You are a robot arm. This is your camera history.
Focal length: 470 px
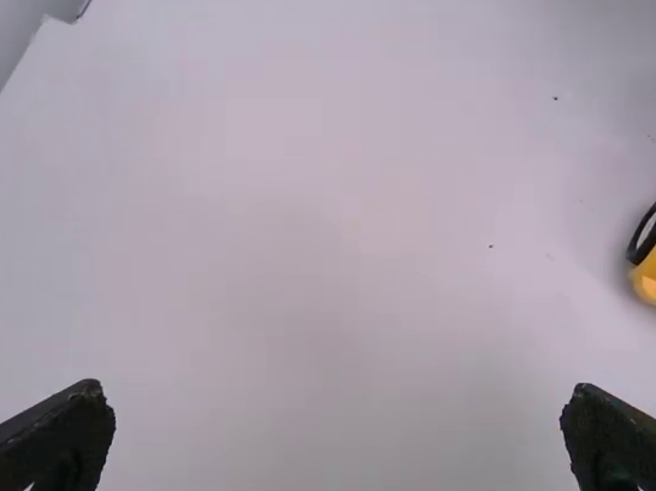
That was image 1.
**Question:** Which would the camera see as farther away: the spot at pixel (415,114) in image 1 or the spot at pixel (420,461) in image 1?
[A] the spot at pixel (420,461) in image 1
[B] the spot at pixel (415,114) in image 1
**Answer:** B

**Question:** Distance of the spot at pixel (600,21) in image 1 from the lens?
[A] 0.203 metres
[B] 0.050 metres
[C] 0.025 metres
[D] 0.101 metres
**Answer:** A

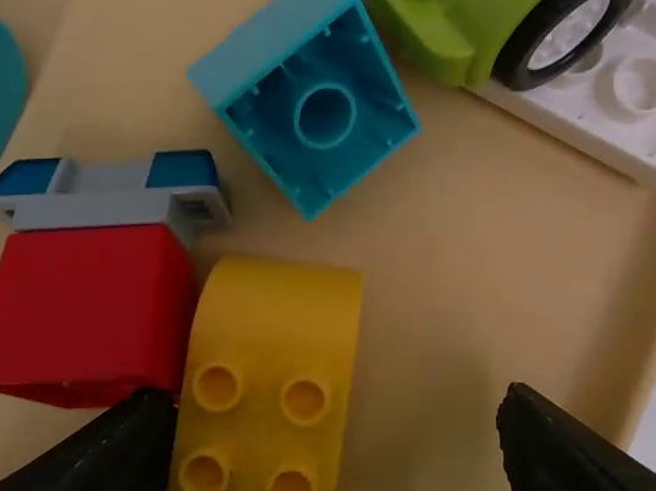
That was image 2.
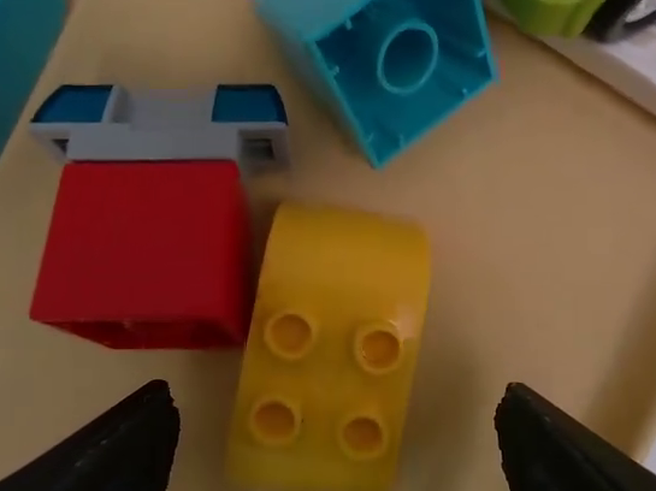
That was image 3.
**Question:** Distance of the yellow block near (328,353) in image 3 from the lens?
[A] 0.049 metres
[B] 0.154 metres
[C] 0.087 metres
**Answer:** C

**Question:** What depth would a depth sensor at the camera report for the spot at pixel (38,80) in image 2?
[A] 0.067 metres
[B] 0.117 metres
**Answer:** B

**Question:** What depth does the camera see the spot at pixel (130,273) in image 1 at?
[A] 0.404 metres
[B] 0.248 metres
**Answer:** B

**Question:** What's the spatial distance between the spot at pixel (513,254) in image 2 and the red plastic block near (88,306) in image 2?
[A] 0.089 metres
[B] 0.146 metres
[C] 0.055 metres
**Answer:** A

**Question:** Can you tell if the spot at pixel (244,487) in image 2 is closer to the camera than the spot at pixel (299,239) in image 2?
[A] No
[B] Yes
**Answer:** B

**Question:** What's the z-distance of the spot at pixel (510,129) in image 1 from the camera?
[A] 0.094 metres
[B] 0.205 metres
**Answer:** B

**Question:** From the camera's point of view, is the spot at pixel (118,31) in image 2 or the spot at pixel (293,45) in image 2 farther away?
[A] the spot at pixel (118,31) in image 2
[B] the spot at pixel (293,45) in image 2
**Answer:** A

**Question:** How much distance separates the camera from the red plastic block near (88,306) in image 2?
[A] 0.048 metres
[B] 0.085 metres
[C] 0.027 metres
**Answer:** B

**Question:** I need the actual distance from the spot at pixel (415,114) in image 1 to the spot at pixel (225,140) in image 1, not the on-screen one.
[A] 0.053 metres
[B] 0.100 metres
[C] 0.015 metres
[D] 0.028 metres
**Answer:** B

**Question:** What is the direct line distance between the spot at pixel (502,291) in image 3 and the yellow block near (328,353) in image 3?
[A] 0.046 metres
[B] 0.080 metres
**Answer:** A

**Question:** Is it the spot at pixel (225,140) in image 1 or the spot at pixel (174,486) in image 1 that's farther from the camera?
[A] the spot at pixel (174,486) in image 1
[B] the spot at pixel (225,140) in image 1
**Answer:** B

